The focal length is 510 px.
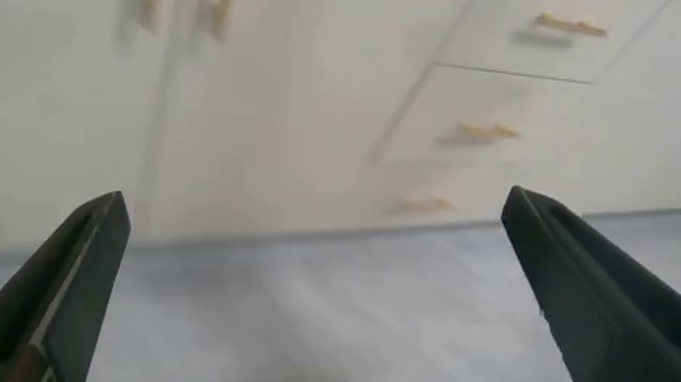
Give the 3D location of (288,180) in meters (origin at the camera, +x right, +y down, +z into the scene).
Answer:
(-0.093, -0.016, 0.869)

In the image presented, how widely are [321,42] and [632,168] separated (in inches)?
43.98

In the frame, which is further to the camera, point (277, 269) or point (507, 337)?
point (507, 337)

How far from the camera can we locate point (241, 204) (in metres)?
0.865

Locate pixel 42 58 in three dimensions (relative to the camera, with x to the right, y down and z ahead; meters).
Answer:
(-0.320, -0.144, 0.518)

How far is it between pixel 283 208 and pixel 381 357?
15.03 inches

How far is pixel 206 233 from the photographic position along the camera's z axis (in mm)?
883

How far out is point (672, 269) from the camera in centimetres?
176.3

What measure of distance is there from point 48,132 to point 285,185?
0.392 meters

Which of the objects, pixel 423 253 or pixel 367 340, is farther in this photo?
pixel 423 253

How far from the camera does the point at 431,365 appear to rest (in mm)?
1080

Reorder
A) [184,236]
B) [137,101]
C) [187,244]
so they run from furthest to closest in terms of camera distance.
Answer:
[187,244], [184,236], [137,101]

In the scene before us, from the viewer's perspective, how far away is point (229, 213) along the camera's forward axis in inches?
34.23

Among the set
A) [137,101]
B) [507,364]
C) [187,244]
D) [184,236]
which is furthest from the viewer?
[507,364]

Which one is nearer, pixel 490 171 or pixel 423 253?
pixel 490 171

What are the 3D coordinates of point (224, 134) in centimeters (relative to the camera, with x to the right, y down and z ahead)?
(-16.9, -8.1, 72.1)

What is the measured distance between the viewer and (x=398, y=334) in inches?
43.14

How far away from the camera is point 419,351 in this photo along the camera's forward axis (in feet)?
3.581

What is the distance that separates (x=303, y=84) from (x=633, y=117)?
87.1 centimetres

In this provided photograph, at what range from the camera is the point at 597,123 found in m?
1.175

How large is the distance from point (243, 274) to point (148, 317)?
219mm

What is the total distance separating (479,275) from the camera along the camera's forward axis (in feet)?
4.405

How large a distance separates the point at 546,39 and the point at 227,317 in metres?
0.734
